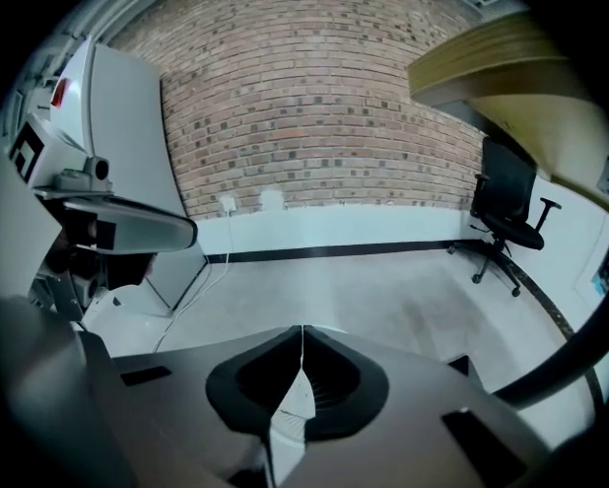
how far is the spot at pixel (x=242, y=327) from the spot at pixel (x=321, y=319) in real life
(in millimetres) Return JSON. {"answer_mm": 376}
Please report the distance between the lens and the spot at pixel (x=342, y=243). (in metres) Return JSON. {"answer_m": 1.030}
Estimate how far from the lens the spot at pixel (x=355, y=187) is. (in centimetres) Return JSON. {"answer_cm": 88.0}
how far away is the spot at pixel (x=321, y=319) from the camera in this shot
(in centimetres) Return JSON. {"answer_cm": 63.9}
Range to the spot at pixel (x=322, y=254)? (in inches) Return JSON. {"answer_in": 41.9}
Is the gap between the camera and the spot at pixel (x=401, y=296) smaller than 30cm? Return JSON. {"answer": false}
